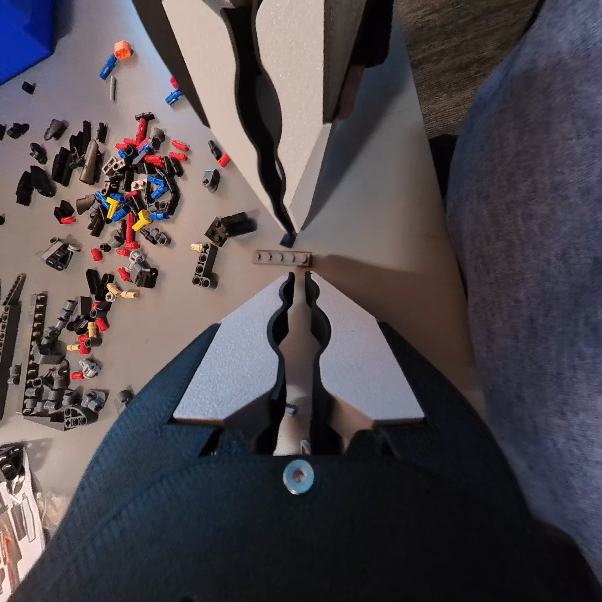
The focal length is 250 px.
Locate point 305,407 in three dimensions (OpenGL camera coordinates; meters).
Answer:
(0.003, -0.063, -0.149)

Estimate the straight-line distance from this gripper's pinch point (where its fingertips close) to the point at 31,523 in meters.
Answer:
0.288

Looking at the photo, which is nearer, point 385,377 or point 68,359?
point 385,377

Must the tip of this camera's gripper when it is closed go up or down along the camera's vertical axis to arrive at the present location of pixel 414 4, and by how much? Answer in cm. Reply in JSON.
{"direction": "up", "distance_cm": 111.0}

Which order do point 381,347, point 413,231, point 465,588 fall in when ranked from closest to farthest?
point 465,588 → point 381,347 → point 413,231

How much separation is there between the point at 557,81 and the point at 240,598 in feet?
0.464

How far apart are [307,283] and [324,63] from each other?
83 mm

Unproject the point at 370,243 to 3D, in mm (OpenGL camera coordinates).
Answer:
(41, 34, -149)

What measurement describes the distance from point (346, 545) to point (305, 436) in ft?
0.373

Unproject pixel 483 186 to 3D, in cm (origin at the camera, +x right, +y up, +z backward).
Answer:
(7.2, 4.5, -10.0)

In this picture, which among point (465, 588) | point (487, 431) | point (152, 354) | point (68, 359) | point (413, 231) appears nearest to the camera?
point (465, 588)

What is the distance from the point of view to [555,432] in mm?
78

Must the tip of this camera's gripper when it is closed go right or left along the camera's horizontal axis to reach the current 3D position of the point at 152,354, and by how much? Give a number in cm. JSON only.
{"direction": "left", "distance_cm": 10.9}

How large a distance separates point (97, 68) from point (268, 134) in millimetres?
258

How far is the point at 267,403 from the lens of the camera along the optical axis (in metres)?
0.069

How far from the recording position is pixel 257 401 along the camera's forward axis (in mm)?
67

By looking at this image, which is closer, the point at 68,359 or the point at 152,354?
the point at 152,354

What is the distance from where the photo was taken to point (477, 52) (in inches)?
34.03

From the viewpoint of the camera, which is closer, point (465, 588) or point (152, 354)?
point (465, 588)

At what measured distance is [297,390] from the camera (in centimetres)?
15.2

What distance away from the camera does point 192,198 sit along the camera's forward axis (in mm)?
192

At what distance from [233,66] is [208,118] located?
2.6 cm

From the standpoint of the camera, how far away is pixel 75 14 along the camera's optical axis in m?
0.265

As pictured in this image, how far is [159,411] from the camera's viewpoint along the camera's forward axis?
6.5 centimetres

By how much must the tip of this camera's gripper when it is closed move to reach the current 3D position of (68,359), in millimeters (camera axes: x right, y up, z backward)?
(-193, -64, -58)

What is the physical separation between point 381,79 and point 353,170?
0.201ft

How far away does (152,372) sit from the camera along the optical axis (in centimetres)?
18.4
